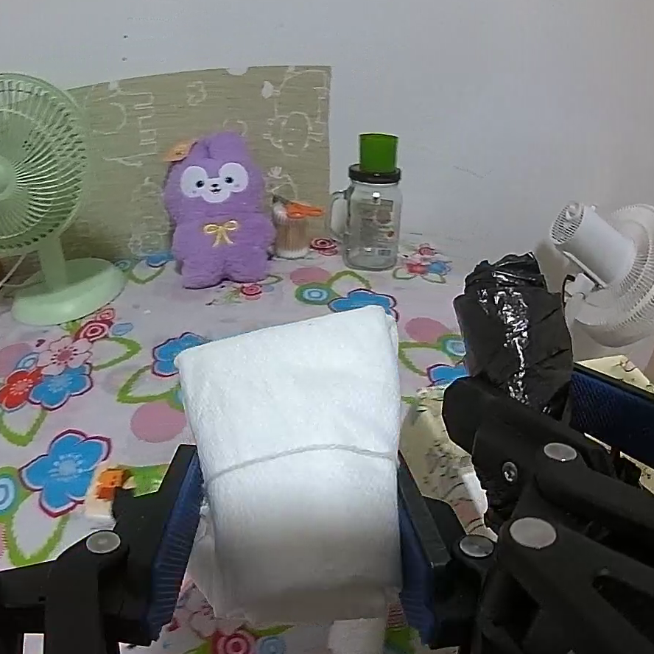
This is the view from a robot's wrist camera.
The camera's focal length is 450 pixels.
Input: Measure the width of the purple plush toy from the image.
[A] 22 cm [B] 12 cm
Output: B
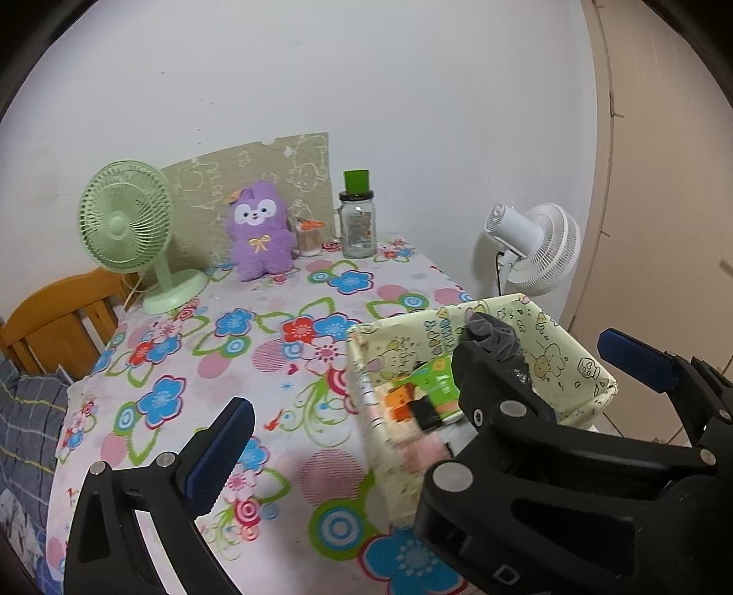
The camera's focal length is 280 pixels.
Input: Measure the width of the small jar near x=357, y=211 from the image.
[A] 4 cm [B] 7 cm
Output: B
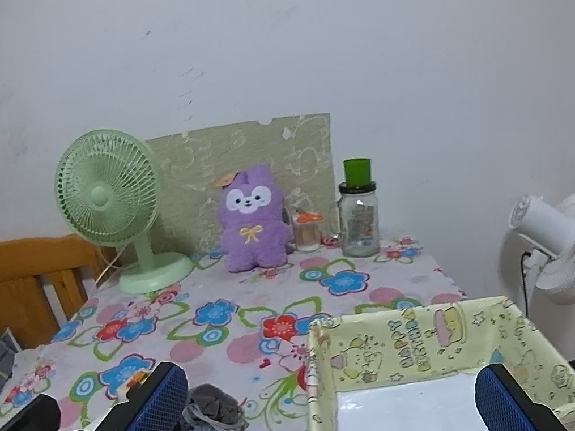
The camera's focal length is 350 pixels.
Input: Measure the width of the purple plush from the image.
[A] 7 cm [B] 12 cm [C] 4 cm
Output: B
